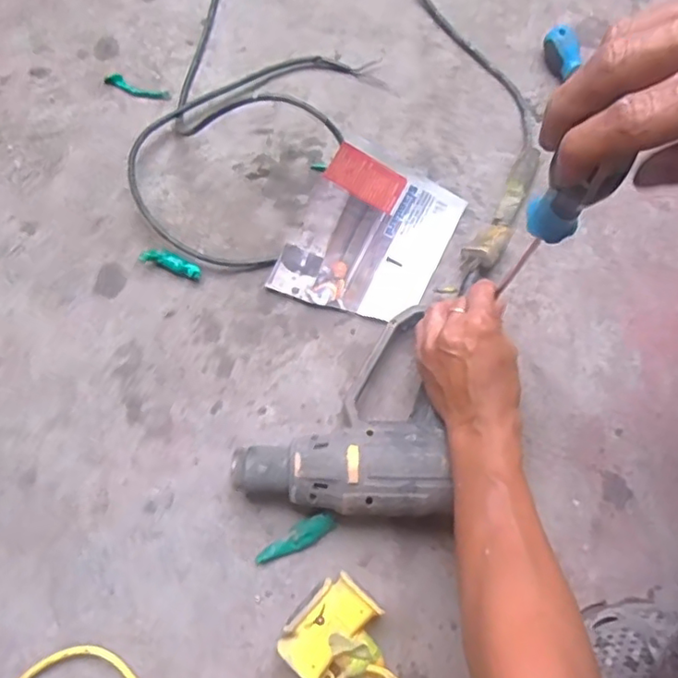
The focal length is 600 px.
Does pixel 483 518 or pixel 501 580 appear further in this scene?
pixel 483 518

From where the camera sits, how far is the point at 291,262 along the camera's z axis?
587 millimetres

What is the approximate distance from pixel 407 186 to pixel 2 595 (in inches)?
20.67

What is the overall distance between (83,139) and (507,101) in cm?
44.1

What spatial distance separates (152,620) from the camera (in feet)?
1.65

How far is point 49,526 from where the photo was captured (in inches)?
20.31

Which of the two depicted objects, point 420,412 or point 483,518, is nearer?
point 483,518

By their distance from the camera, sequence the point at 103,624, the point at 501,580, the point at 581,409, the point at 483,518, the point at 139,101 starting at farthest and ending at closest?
the point at 139,101, the point at 581,409, the point at 103,624, the point at 483,518, the point at 501,580

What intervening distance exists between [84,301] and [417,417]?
33.4cm

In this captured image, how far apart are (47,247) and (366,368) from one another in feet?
1.09

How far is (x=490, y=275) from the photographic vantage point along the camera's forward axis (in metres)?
0.60

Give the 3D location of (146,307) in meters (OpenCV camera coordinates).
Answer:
(-0.186, -0.031, 0.575)

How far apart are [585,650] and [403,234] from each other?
0.40 m

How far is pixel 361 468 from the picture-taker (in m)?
0.48

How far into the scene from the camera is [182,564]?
519 millimetres

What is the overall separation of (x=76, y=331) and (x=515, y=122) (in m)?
0.49

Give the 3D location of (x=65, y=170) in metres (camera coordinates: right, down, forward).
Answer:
(-0.276, -0.170, 0.601)

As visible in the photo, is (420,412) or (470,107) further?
(470,107)

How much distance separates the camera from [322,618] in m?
0.48

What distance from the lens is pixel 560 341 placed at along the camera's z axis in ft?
1.90

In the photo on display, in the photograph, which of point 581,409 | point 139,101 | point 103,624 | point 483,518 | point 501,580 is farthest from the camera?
point 139,101

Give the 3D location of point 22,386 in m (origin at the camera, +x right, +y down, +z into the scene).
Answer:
(-0.293, 0.044, 0.546)

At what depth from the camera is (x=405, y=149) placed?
626 mm
